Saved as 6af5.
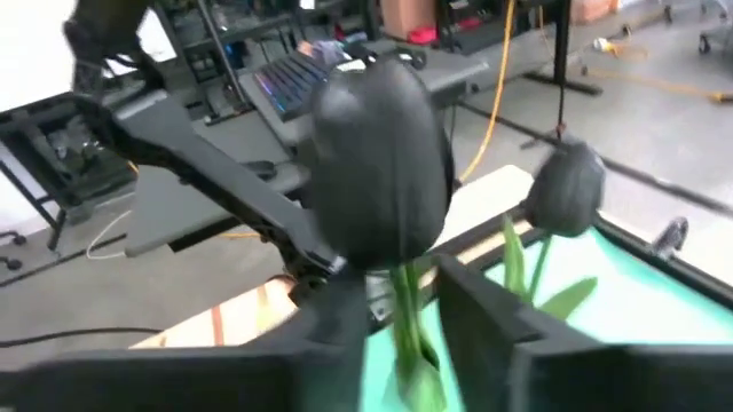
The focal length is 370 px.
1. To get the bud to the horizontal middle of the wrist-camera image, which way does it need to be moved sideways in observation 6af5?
left
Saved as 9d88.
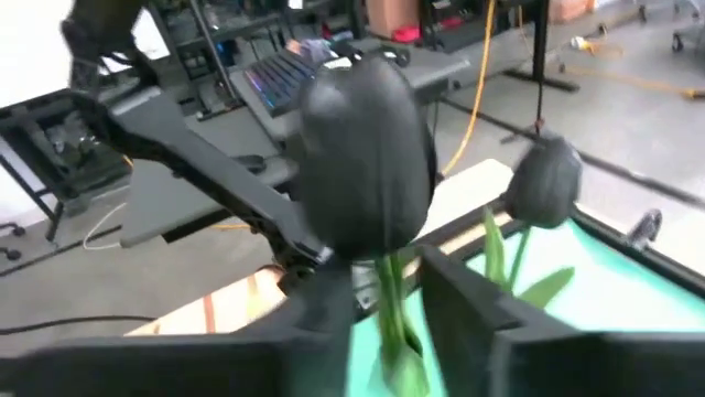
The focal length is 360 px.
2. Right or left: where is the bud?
right
